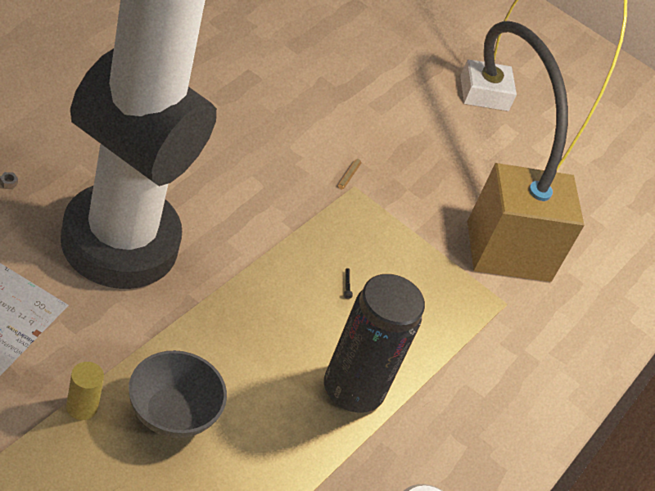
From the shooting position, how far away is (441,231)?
4.804 ft

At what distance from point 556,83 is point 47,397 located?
61.0 cm

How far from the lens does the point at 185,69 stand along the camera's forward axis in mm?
1137

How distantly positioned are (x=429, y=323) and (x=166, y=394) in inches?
11.70

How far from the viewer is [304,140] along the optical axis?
1.507m

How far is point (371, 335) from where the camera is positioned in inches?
46.50

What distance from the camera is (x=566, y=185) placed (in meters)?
1.413

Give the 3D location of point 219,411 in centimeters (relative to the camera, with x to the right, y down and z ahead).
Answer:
(-9.9, 15.1, 120.0)

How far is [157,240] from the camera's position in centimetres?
131.1

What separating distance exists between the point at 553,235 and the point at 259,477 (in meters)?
0.420

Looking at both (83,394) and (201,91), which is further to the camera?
(201,91)

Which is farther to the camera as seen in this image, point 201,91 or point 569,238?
point 201,91

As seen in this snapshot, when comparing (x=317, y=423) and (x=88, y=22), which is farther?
(x=88, y=22)

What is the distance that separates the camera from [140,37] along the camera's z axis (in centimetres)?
109.3

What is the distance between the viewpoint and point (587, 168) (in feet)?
5.228

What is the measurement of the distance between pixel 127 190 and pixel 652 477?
1503mm

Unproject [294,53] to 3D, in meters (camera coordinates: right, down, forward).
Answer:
(-0.040, -0.233, 1.602)

